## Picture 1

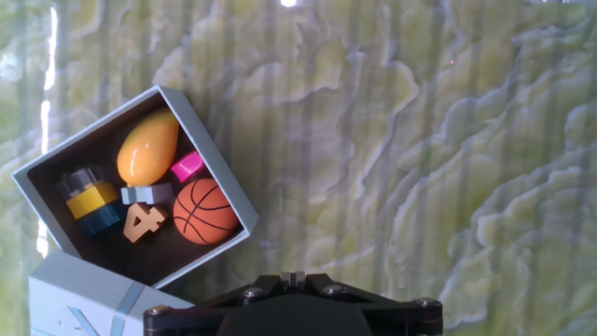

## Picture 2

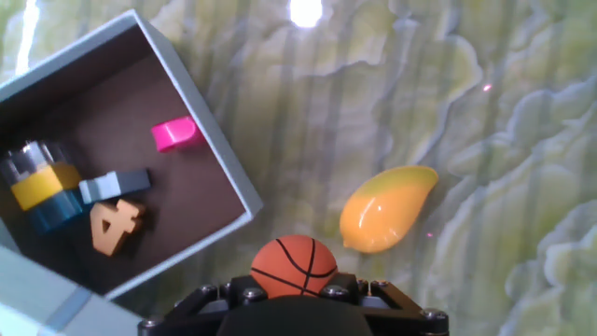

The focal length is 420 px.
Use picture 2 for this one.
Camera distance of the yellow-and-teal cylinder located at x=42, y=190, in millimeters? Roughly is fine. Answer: 293 mm
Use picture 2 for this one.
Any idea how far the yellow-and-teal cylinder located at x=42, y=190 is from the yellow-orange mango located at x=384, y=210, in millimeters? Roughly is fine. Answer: 237 mm
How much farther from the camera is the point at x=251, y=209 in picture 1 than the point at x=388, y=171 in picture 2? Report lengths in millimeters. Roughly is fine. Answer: 101 mm
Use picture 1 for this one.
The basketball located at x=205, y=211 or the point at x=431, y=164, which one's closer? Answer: the basketball located at x=205, y=211
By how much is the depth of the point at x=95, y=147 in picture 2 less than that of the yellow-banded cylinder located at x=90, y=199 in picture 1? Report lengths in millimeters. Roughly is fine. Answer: 65 mm
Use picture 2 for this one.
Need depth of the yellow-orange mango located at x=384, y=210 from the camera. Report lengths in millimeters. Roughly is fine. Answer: 294 mm
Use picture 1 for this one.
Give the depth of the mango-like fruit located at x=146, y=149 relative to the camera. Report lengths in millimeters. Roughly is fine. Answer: 383 mm
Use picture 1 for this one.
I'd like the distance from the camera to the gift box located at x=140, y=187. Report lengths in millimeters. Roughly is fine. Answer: 395 mm
